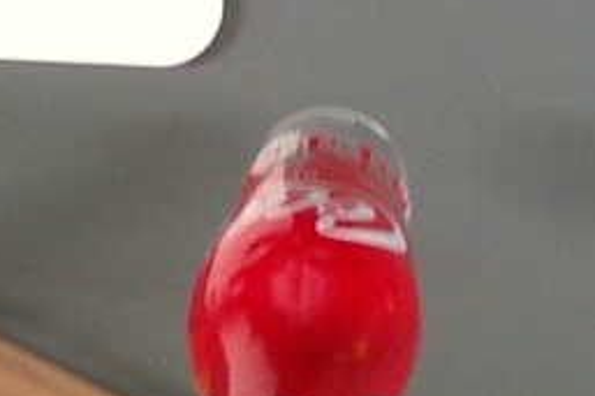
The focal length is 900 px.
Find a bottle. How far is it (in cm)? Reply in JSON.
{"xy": [306, 323], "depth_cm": 17.0}
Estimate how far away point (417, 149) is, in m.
0.49
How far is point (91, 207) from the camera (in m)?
0.51
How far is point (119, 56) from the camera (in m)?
0.48
